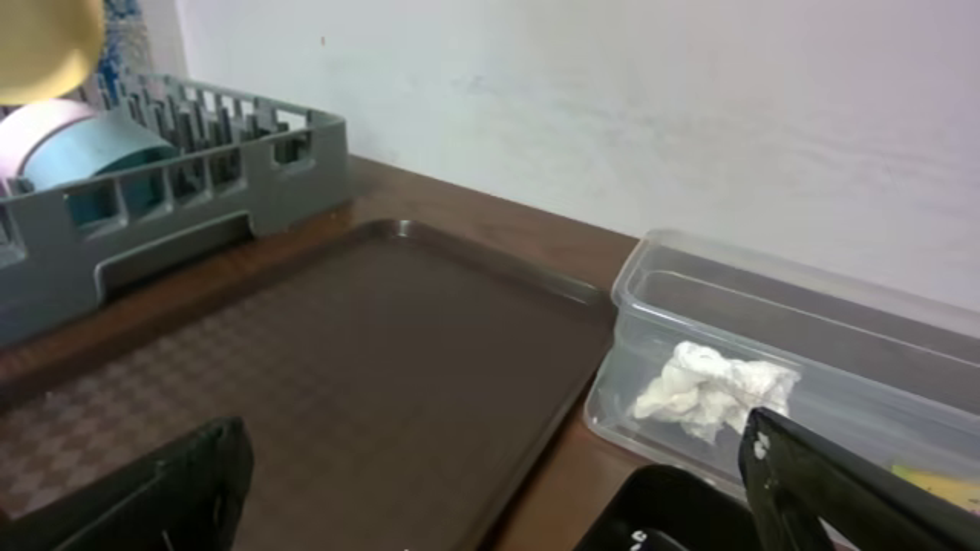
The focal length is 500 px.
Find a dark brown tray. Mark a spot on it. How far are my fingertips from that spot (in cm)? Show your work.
Where the fingertips would meet: at (484, 455), depth ≈ 9.5 cm
Dark brown tray: at (400, 365), depth ≈ 36.8 cm
Forward = object depth - fingertip depth = 36.8 - 9.5 = 27.3 cm
Right of the fingertips ≈ -6.3 cm
Down from the fingertips ≈ 3.3 cm
Total distance = √(forward² + right² + down²) = √(27.3² + (-6.3)² + 3.3²) = 28.2 cm
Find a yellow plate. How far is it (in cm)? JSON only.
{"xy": [52, 29], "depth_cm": 43.7}
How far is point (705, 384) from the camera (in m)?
0.286
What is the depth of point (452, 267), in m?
0.502
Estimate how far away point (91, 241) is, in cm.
38.3
